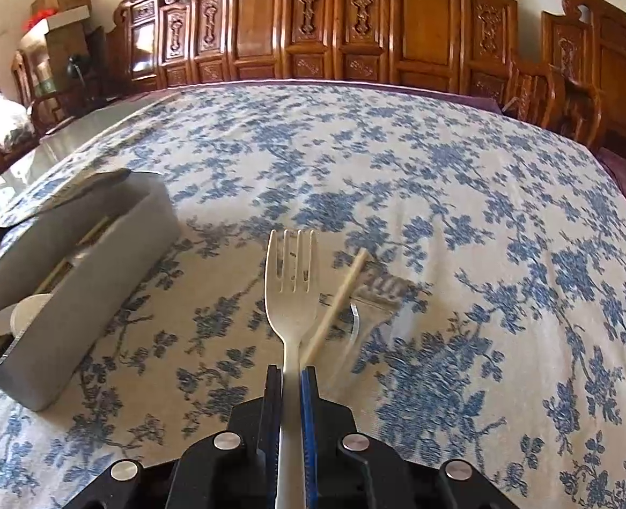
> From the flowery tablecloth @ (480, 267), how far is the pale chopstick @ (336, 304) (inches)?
Roughly 4.7 in.
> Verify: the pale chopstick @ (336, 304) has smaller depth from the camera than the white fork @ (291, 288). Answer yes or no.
no
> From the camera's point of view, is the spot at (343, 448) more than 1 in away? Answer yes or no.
yes
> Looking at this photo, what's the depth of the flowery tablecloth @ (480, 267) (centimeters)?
23.1 cm or so.
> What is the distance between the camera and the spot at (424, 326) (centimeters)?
Looks like 19.3 cm.
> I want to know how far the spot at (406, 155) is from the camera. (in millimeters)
I'd say 371 mm.
